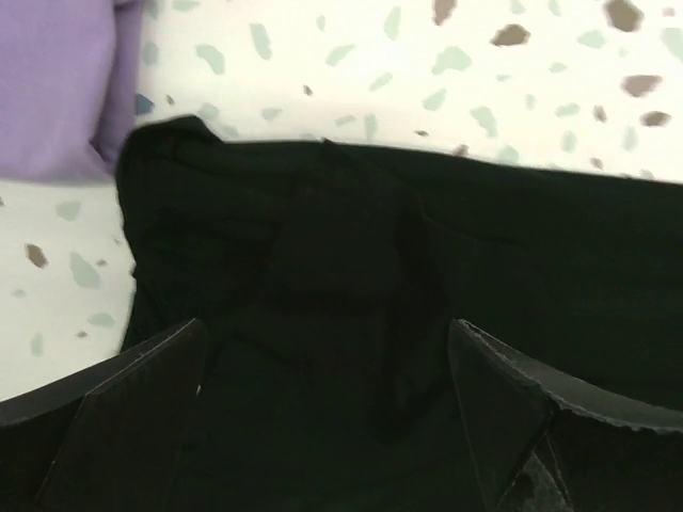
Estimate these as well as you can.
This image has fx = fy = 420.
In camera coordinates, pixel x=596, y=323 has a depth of 23 cm.
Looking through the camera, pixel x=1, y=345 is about 23 cm away.
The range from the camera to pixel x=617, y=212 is 23 cm.
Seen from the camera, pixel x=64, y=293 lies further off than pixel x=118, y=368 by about 13 cm.
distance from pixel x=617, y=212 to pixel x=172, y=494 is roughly 30 cm
